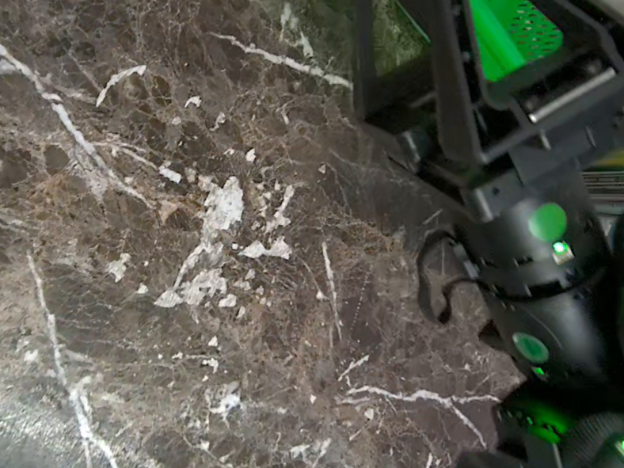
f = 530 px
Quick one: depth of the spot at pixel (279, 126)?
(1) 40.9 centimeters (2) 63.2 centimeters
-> (1) 40.9 centimeters
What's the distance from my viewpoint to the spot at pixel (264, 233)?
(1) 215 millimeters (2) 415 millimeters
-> (2) 415 millimeters
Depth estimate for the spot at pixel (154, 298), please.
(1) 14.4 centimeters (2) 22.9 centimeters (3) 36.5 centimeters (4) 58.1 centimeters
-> (3) 36.5 centimeters
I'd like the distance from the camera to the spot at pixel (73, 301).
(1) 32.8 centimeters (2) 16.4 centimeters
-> (1) 32.8 centimeters
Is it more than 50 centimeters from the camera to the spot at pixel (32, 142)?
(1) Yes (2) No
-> (2) No
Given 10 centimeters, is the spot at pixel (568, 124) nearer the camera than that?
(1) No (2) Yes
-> (1) No
